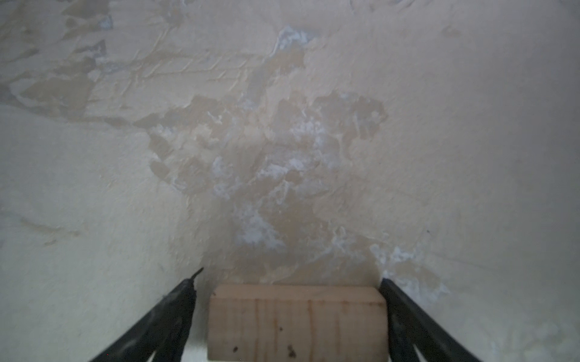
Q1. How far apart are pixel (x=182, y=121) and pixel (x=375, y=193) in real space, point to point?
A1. 10.9 cm

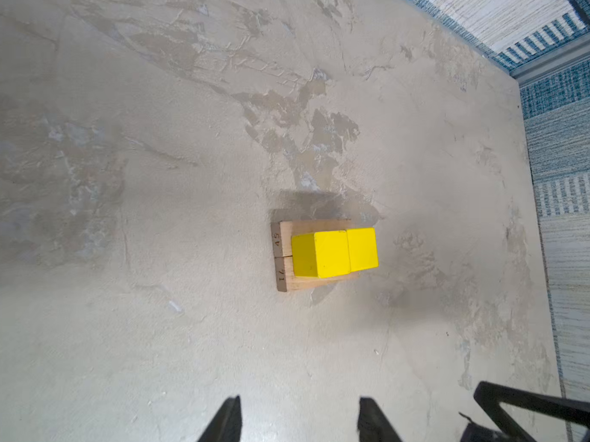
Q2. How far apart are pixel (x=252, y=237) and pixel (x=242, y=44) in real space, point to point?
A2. 14.7 cm

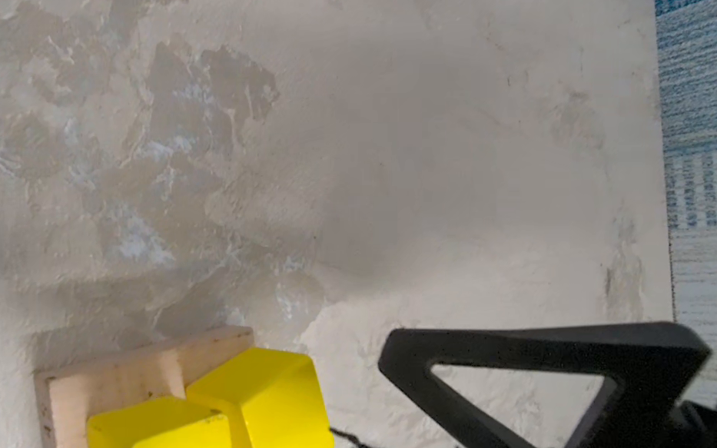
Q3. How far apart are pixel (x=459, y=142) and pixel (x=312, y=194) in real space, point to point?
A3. 12.1 cm

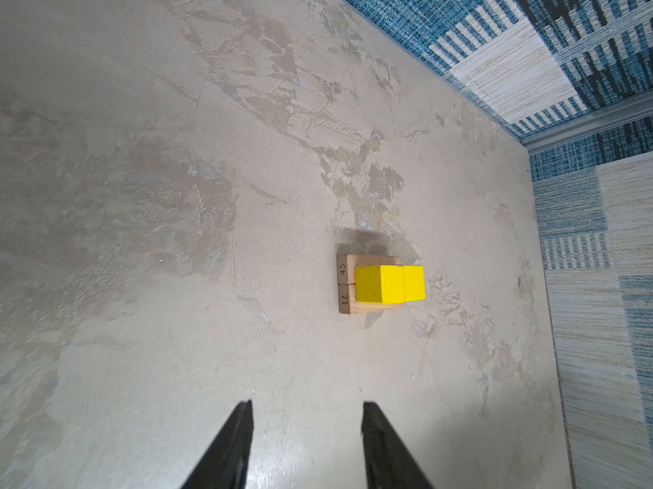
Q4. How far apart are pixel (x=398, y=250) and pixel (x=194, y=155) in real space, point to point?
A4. 22.8 cm

